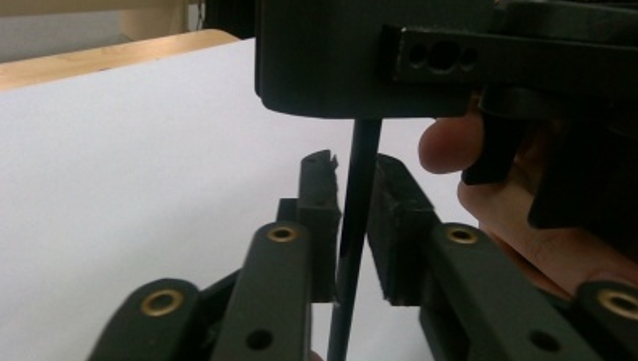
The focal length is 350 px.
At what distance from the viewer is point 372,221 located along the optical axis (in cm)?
9.7

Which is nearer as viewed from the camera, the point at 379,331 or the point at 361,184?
the point at 361,184

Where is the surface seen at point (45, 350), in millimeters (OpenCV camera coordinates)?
(-139, 87, 176)

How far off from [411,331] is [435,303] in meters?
0.18

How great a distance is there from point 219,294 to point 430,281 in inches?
1.78

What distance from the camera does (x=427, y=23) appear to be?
6.4 centimetres

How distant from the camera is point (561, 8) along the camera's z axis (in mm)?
87

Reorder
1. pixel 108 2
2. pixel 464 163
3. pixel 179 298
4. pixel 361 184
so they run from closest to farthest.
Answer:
pixel 179 298, pixel 361 184, pixel 464 163, pixel 108 2

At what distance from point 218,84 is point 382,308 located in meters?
0.32

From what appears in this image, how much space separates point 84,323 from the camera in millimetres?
189

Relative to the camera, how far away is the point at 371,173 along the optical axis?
0.09m

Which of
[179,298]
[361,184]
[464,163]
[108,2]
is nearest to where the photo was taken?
[179,298]

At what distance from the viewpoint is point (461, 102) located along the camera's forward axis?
0.278ft

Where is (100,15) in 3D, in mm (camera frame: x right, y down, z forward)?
(-1390, -1052, 2180)

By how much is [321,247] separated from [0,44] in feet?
7.71

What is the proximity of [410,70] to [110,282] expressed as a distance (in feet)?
0.73

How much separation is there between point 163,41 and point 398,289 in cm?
57.3

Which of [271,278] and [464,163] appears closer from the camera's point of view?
[271,278]

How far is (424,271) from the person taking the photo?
8.1 centimetres

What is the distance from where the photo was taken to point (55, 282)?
203 mm

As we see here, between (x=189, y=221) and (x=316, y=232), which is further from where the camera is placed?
(x=189, y=221)

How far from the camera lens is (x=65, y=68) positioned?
41.7cm

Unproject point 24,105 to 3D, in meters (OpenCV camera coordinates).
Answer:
(-0.273, -0.070, 0.318)
